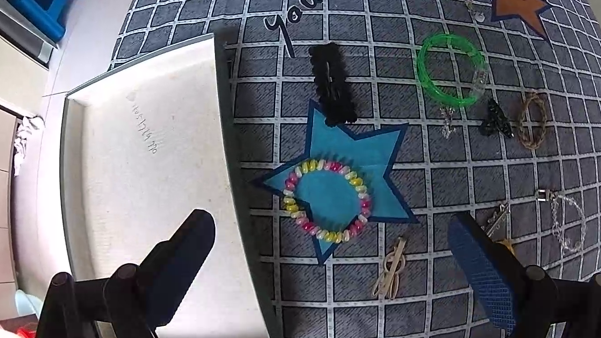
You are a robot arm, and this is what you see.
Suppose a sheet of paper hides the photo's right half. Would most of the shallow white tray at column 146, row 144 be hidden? no
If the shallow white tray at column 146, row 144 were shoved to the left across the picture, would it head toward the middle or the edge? the edge
